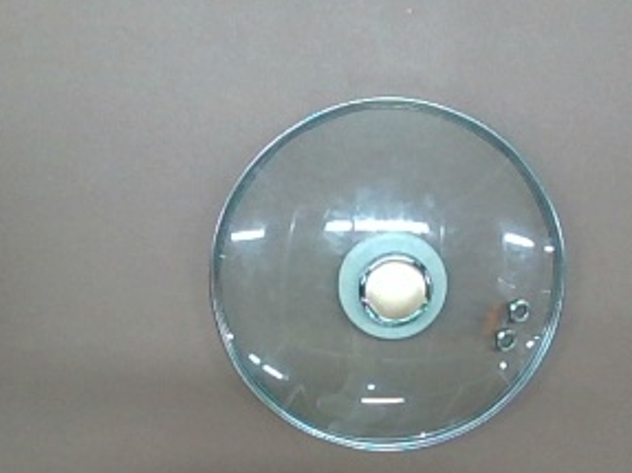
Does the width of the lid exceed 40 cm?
no
